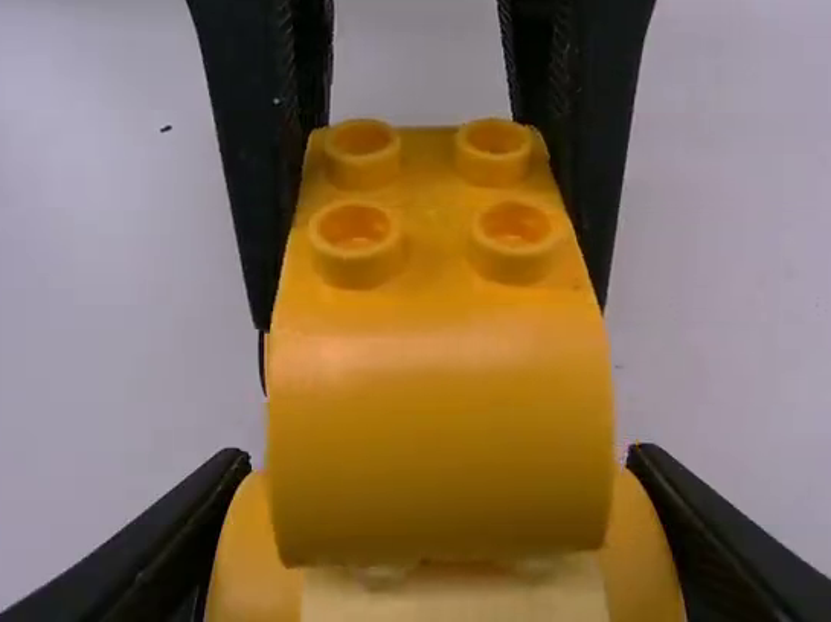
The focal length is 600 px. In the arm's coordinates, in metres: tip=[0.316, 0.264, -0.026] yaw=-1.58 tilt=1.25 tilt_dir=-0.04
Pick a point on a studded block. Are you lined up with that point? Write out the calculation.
Studded block: at (441, 430)
Where the gripper would land if it went straight down: (446, 482)
Error right in the image ≈ -0.004 m
Error up in the image ≈ -0.012 m, ignoring height (the point only appears above the landing spot because of the viewpoint)
Image right, in the arm's axes = (cos(yaw), sin(yaw)) = (cos(-1.58), sin(-1.58)) = (-0.009, -1.000)
Image up, in the arm's axes = (-sin(yaw), cos(yaw)) = (1.000, -0.009)
Move = error right * image right + error up * image up = -0.004 * (-0.009, -1.000) + (-0.012) * (1.000, -0.009) = (-0.012, 0.004) m
Target = tip + move = (0.316, 0.264) + (-0.012, 0.004) = (0.304, 0.268) m
Length of the move = sqrt((-0.012)^2 + 0.004^2) = 0.013 m
Lined up (within 0.02 m)? 0.013 < 0.02, so yes
